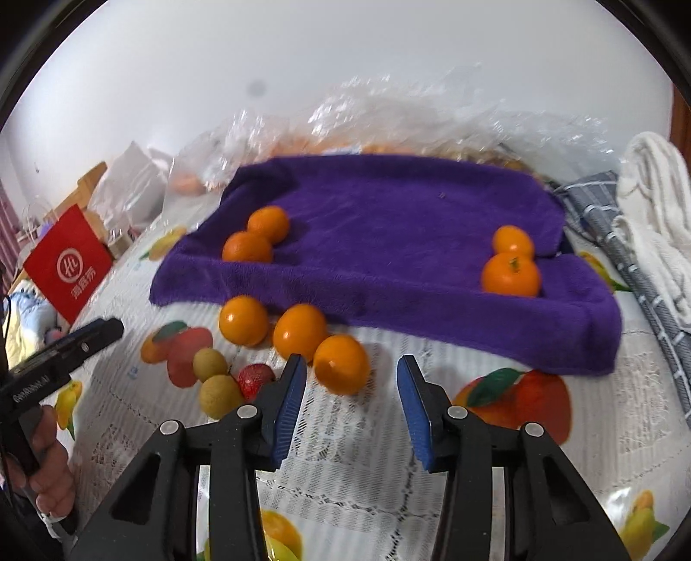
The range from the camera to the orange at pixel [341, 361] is 13.0 centimeters.
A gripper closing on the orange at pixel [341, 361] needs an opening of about 3.1 centimeters.
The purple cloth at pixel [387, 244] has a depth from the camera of 21.9 centimeters.
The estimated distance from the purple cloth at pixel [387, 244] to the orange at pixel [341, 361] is 12.1 centimeters.
